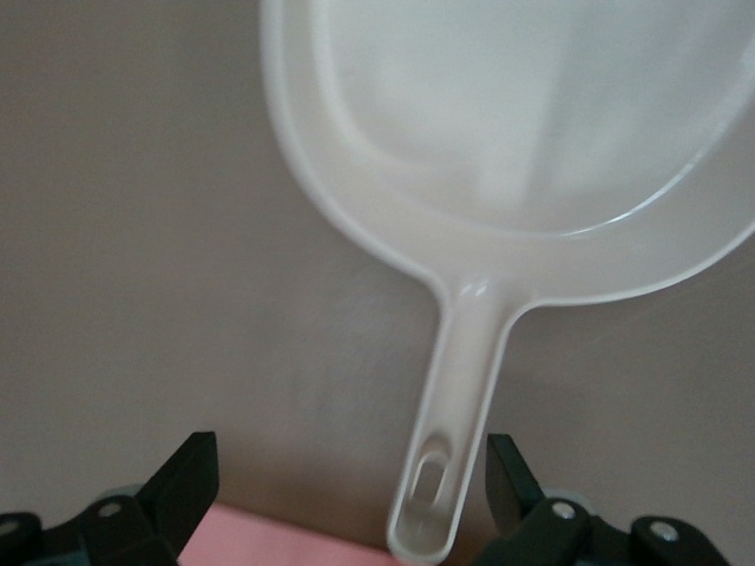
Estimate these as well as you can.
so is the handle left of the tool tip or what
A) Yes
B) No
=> B
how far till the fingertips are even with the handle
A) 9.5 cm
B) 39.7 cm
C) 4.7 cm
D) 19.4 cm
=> A
